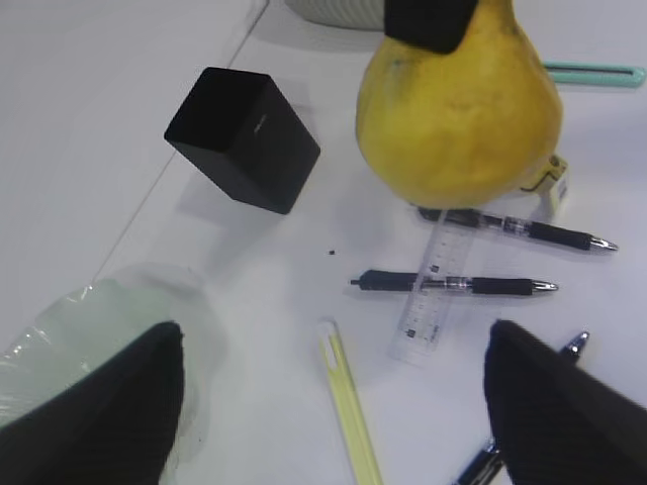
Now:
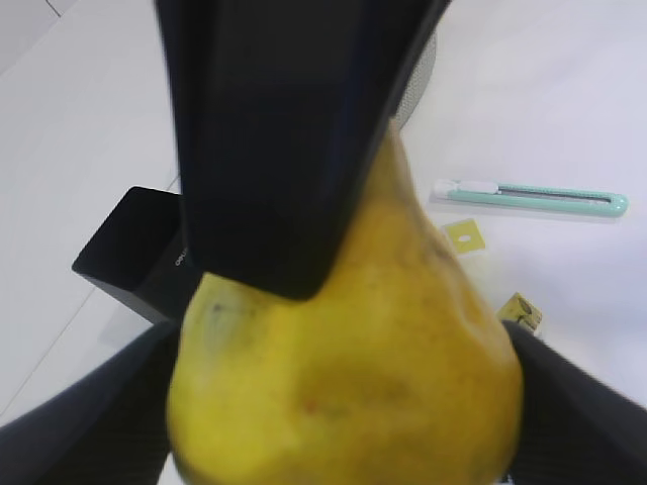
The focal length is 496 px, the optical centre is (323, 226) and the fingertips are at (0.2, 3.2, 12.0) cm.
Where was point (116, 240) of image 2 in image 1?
[201, 112]
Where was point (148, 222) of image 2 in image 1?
[227, 96]
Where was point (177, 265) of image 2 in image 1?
[255, 132]
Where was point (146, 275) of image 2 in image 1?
[233, 139]
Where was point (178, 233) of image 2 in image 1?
[257, 103]
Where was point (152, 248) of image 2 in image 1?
[234, 117]
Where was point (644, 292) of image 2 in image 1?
out of view
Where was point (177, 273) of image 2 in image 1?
[256, 139]
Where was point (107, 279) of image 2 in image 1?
[198, 144]
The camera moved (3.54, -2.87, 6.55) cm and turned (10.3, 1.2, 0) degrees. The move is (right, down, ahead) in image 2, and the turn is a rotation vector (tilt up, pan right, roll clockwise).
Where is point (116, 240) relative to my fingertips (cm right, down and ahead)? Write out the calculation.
Same point in image 1: (201, 112)
Lens distortion: small
Without the rotation = (201, 112) rotated by (-10.3, -1.2, 0) degrees = (193, 203)
Parallax in x = 193 - 116 = 77 px
Pixels from centre = 193 - 323 = -130 px
Depth = (focal length · move right - pixels from centre · move ahead) / parallax = (496 · 3.54 - (-130) · 6.55) / 77 = (1755.84 - (-851.5)) / 77 = 2607.34 / 77 = 33.9 cm
Right of the camera ≈ -14.0 cm
Down from the camera ≈ 1.0 cm
Offset = (right, down, depth) - fingertips = (-14.0, 1.0, 33.9) - (0.2, 3.2, 12.0) = (-14.2, -2.2, 21.9) cm
Between the fingers? no
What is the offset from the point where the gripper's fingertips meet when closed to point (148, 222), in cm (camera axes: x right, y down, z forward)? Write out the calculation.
Same point in image 1: (227, 96)
Lens distortion: small
Without the rotation = (227, 96) rotated by (-10.3, -1.2, 0) degrees = (219, 188)
Parallax in x = 219 - 148 = 71 px
Pixels from centre = 219 - 323 = -104 px
Depth = (focal length · move right - pixels from centre · move ahead) / parallax = (496 · 3.54 - (-104) · 6.55) / 71 = (1755.84 - (-681.2)) / 71 = 2437.04 / 71 = 34.3 cm
Right of the camera = (x - centre x) · depth / focal length = (148 - 323) · 34.3 / 496 = -12.1 cm
Down from the camera = (y - centre y) · depth / focal length = (222 - 226) · 34.3 / 496 = -0.3 cm
Offset = (right, down, depth) - fingertips = (-12.1, -0.3, 34.3) - (0.2, 3.2, 12.0) = (-12.3, -3.5, 22.3) cm
Between the fingers? no
